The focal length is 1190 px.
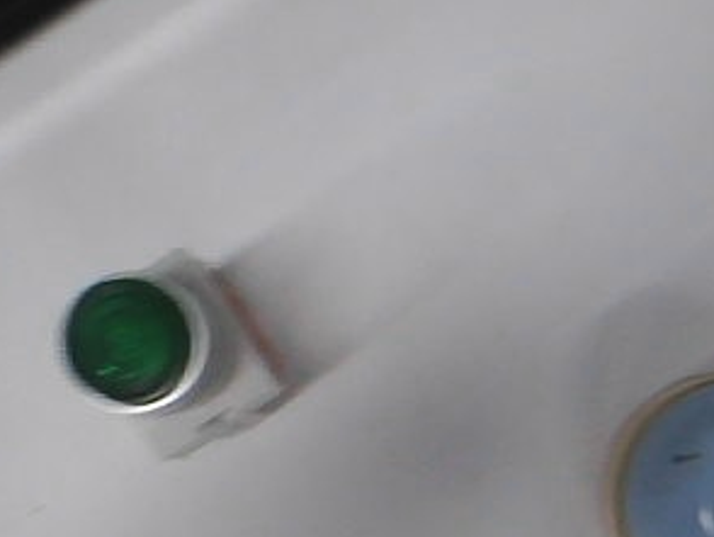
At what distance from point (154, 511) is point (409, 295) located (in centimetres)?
8.2

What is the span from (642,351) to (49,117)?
0.161 m

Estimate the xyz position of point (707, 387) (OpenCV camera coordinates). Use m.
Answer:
(0.081, 0.028, 0.274)

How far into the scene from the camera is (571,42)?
30.3 cm

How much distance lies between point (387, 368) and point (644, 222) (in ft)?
0.240

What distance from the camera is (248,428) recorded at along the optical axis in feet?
0.937

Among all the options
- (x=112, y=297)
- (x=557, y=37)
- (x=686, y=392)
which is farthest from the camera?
(x=557, y=37)

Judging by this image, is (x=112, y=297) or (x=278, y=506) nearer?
(x=112, y=297)

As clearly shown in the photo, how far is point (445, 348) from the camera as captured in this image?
0.960ft

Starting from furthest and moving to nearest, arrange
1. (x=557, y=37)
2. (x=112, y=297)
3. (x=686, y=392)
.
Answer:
(x=557, y=37) > (x=686, y=392) > (x=112, y=297)

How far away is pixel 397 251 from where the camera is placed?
0.297 m

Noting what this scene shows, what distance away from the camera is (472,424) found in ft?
0.948

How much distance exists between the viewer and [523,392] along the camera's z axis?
289 mm

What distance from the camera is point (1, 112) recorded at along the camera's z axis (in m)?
0.310

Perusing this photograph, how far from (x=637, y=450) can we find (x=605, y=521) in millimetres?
21

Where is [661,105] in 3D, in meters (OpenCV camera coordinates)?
(0.076, -0.041, 0.299)

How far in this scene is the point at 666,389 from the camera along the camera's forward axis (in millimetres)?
287

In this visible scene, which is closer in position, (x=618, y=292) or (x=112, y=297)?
(x=112, y=297)

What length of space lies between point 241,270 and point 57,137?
0.059m

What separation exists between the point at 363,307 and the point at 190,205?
0.168 ft

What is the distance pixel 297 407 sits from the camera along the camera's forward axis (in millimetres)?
293

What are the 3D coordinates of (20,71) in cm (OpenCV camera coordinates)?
(-8.6, -5.0, 31.1)
